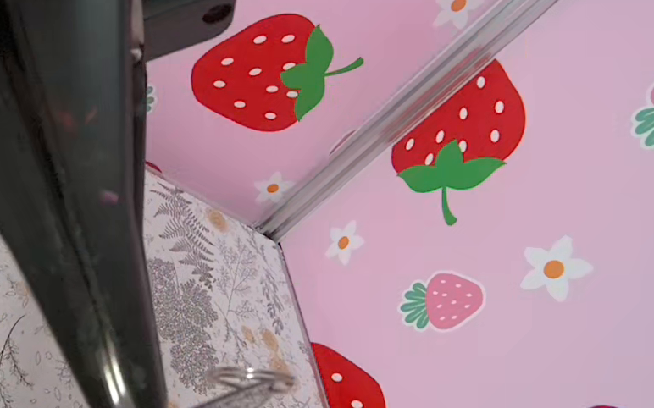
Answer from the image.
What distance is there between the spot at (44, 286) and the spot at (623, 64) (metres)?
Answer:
0.752m
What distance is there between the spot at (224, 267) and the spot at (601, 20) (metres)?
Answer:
0.502m
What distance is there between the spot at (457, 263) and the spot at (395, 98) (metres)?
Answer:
0.242m
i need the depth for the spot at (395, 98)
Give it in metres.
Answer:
0.869m
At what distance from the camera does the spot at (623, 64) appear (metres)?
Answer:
0.735m
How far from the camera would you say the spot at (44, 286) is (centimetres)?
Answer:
7.9cm
